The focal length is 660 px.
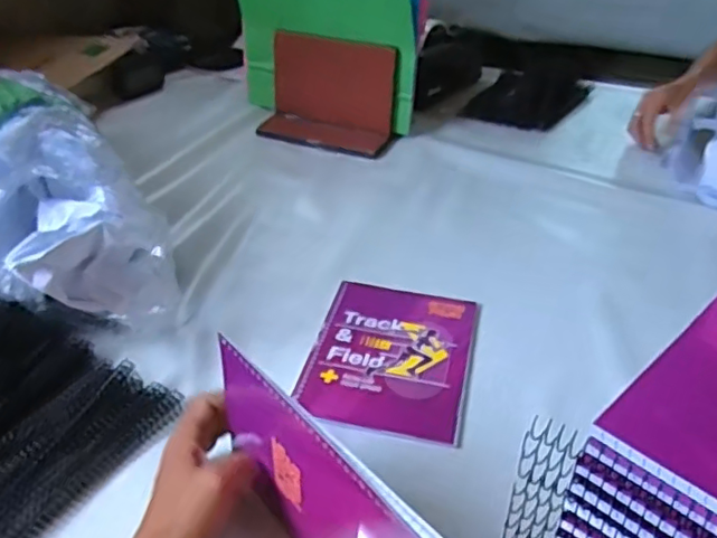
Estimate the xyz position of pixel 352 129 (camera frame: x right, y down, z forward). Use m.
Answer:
(-0.009, -0.215, 1.026)

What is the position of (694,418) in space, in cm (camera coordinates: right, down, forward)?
(14.3, 6.4, 28.0)

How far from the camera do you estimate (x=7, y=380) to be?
21.39 inches

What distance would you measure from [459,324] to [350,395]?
0.144 m

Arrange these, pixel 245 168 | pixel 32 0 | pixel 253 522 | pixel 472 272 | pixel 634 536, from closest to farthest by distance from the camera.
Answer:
pixel 634 536 → pixel 253 522 → pixel 472 272 → pixel 245 168 → pixel 32 0

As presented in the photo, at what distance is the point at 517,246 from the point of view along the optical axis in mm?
839

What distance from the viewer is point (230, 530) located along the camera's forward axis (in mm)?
450

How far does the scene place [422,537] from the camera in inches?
12.30

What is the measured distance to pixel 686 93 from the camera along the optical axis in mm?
985

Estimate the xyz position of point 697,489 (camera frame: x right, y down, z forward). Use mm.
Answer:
(132, 86, 255)

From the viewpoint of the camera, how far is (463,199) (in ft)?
2.984

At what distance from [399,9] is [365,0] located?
0.050 metres

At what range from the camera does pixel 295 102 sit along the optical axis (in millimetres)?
1049

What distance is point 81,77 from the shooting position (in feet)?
3.483

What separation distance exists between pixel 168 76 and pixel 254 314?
0.715 meters

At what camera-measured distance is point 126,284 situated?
0.557 metres

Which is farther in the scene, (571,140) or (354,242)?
(571,140)

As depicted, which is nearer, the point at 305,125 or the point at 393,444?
the point at 393,444

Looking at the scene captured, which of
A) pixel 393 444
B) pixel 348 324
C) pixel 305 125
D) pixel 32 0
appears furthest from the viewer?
pixel 32 0

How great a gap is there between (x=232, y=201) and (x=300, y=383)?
1.148 ft

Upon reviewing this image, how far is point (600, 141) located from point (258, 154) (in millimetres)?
530

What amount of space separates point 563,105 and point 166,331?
75.2cm

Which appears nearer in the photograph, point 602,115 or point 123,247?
point 123,247
